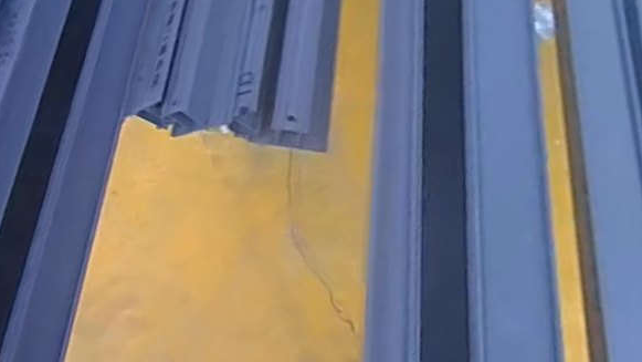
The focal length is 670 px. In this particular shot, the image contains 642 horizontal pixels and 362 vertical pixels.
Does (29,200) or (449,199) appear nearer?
(29,200)

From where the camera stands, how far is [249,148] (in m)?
1.677

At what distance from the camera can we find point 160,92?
0.483 metres

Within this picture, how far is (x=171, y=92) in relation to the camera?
19.05 inches

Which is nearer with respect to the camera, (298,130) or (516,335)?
(516,335)

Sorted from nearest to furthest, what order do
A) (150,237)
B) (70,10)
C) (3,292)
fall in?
(3,292)
(70,10)
(150,237)

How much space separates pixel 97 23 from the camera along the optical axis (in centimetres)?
49.2

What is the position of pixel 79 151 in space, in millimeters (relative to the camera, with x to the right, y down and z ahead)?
(-173, -20, 462)

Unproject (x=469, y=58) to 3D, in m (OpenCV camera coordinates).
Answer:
(0.106, -0.092, 0.522)

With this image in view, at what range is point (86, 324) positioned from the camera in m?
1.507

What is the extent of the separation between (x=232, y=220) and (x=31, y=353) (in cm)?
111.3

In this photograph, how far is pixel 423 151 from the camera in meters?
0.493

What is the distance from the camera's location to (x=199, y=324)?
146.3cm

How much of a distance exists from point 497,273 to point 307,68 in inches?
7.60

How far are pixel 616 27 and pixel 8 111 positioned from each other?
48.7cm

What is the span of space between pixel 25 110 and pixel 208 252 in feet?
3.683

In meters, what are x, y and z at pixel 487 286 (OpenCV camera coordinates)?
(0.097, 0.062, 0.451)

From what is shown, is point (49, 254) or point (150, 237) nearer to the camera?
point (49, 254)

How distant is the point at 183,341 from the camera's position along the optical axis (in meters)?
1.455

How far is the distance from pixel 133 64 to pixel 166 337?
1062 mm

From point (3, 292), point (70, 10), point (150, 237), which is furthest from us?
point (150, 237)

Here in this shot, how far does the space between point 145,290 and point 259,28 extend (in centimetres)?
114.1

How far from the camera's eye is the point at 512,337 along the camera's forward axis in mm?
439
